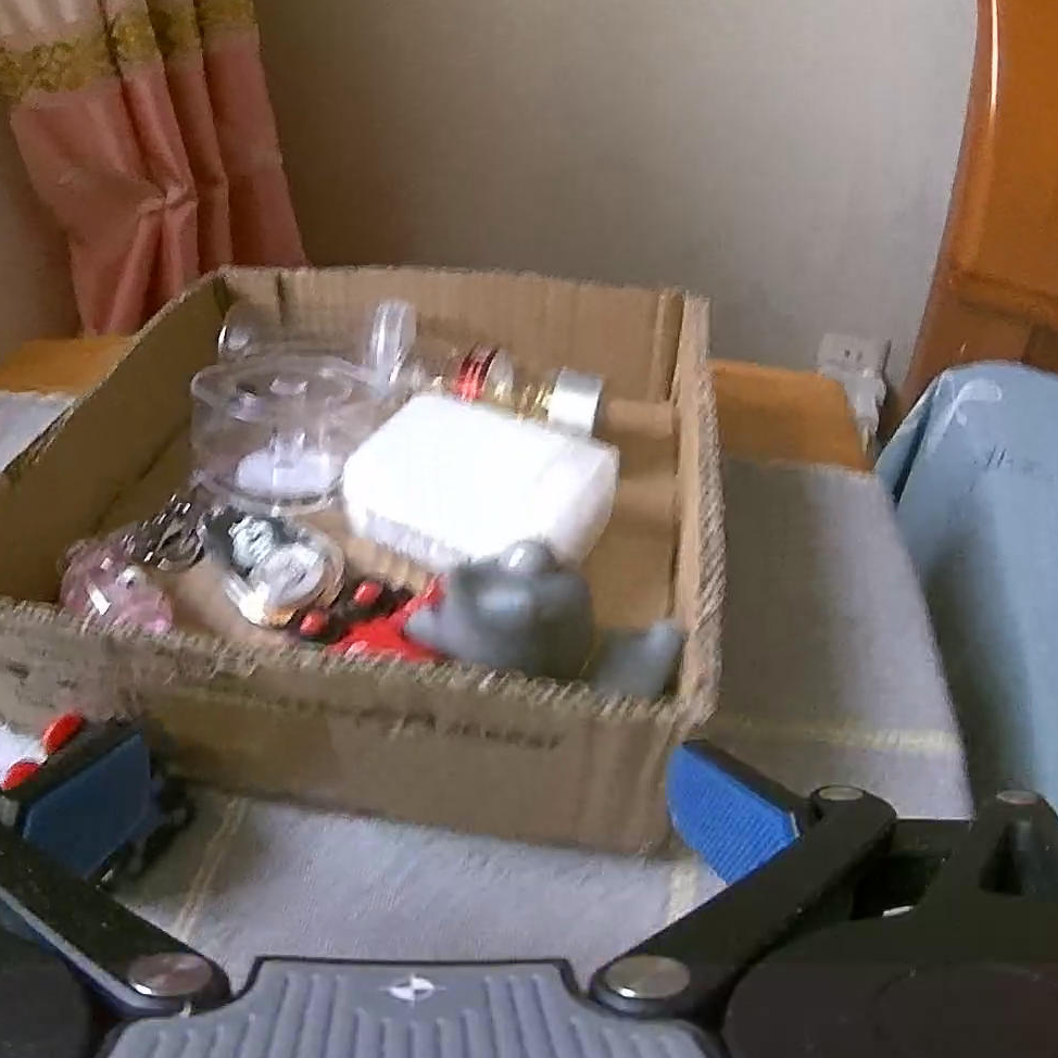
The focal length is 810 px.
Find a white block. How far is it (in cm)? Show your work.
Position in the image: (482, 477)
Edges: (352, 456), (601, 530)
Size in pixels = √((601 − 352)² + (530 − 456)²) = 260 px
Actual size ≈ 9.4 cm
Depth = focal length × actual size ÷ size in pixels = 810 × 9.4 ÷ 260 = 29.3 cm
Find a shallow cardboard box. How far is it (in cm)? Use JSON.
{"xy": [353, 732], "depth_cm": 21.6}
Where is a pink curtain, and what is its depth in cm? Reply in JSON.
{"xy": [145, 91], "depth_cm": 58.5}
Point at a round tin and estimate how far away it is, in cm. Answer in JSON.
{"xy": [277, 574], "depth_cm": 30.1}
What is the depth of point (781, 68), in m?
0.673
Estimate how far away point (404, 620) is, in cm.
25.9
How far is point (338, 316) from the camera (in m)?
0.406
